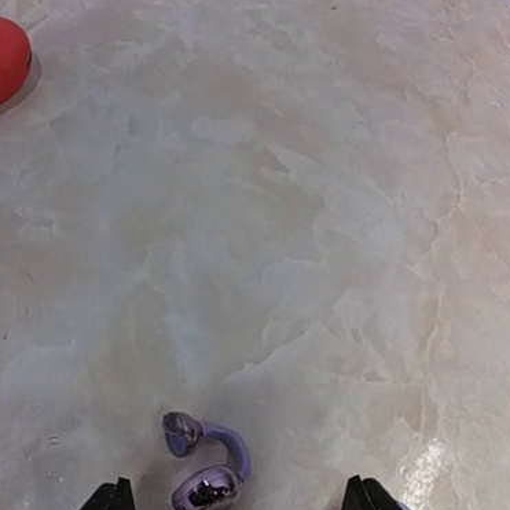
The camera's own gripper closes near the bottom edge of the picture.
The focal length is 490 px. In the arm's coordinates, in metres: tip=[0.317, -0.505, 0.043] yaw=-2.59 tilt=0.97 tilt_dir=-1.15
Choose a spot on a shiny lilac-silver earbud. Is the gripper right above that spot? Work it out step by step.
Shiny lilac-silver earbud: pixel (208, 492)
Going straight down, the gripper lands at: (223, 504)
Error right in the image: about -0.004 m
Error up in the image: about 0.003 m
Image right, in the arm's axes = (cos(yaw), sin(yaw)) = (cos(-2.59), sin(-2.59)) = (-0.852, -0.524)
Image up, in the arm's axes = (-sin(yaw), cos(yaw)) = (0.524, -0.852)
Move = error right * image right + error up * image up = -0.004 * (-0.852, -0.524) + 0.003 * (0.524, -0.852) = (0.005, 0.000) m
Goal = tip + move = (0.317, -0.505) + (0.005, 0.000) = (0.322, -0.505) m
Distance to move = sqrt(0.005^2 + 0.000^2) = 0.005 m
Lined up (within 0.02 m)? 0.005 < 0.02, so yes
